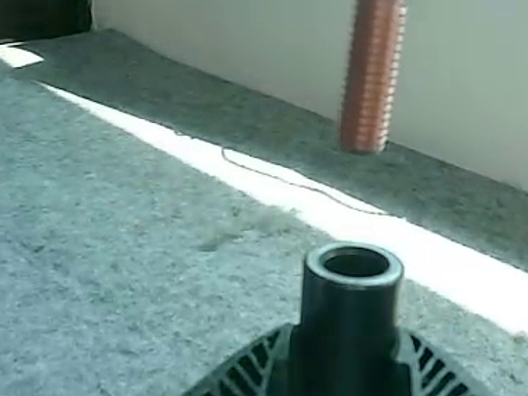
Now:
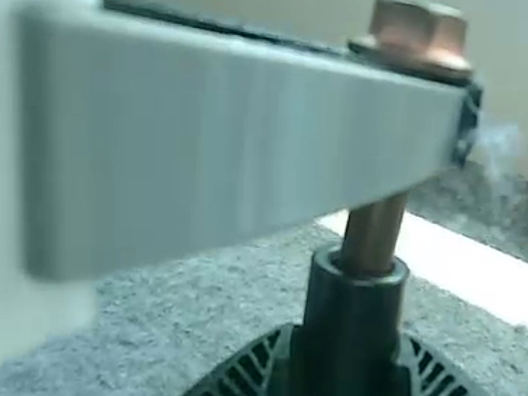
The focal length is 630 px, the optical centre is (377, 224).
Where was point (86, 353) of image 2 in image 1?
[86, 361]
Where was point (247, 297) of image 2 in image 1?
[247, 306]
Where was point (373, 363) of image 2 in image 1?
moved
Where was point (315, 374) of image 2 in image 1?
moved
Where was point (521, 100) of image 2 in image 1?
[520, 110]
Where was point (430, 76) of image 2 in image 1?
moved
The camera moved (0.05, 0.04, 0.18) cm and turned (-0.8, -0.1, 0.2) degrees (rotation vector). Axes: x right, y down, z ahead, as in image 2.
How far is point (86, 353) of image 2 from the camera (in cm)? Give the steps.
Same point in image 1: (86, 361)
Lens distortion: small
Without the rotation = (86, 361) rotated by (0.8, 0.1, -0.2) degrees = (89, 353)
Shift in x = 89 - 86 = 3 px, too small to triangulate
Depth ≈ 29.3 cm
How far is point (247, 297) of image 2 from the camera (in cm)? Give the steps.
Same point in image 1: (247, 306)
Lens distortion: small
Without the rotation = (247, 306) rotated by (0.8, 0.1, -0.2) degrees = (249, 297)
Shift in x = 249 - 247 = 2 px, too small to triangulate
Depth ≈ 34.0 cm
